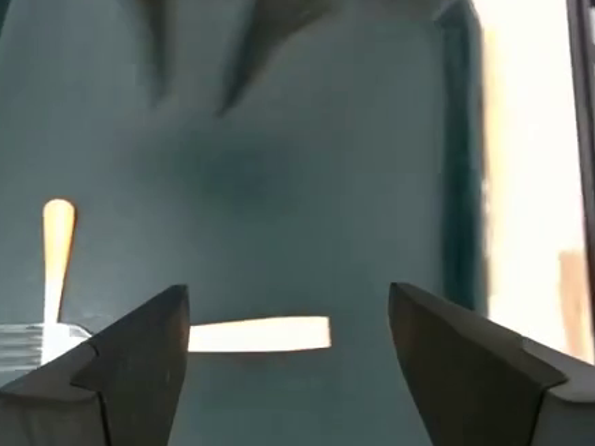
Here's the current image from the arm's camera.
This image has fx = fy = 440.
1. Which of the point at [306, 36] and the fork seen at [258, 334] is at the greater distance from the camera? Reply in plain English.
In this photo, of the point at [306, 36] and the fork seen at [258, 334], the more distant one is the point at [306, 36].
2. which one is more distant the point at [366, 207] or the point at [148, 274]
Reply in plain English.
Ranking the point at [366, 207] and the point at [148, 274] by depth, the farther comes out as the point at [366, 207].
3. How far is it from the fork seen at [258, 334] over to the point at [356, 164]? Report lengths in centimeters. A rough figure will do. Reply in plain English.
Taking depth into account, the fork seen at [258, 334] and the point at [356, 164] are 14 cm apart.
